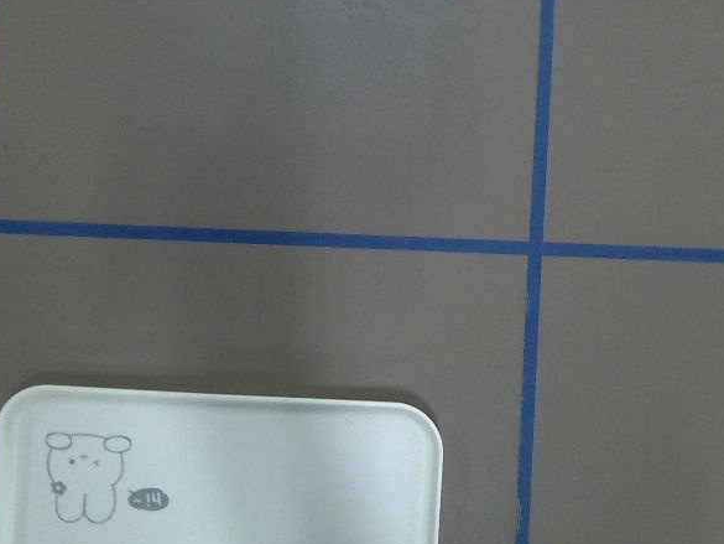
Prompt: If you measured straight from the point at [272, 169] to the point at [55, 314] with a ruler, what would you get? [mm] Number only.
Response: 186

Prompt: If you measured straight from the point at [359, 129] to the point at [491, 21] with a ruler, what would you get? [mm] Number only.
Response: 124

Prompt: If you measured straight from the point at [506, 496] to the point at [336, 58] with a ruler, what would you get? [mm] Number only.
Response: 339

Prompt: The point at [359, 129] is how far from the camera? [mm] Number only.
Response: 410

Prompt: Can you tell how far the point at [272, 169] is from the camera? [mm] Number only.
Response: 410

Prompt: How far away does the point at [55, 314] sit from the point where this was shot? [mm] Number only.
Response: 409

Prompt: Tell me the distance between the camera and the point at [491, 21]. [mm] Number only.
Response: 410

Prompt: How far is the point at [506, 496] from where the picture was taken? [mm] Number only.
Response: 416

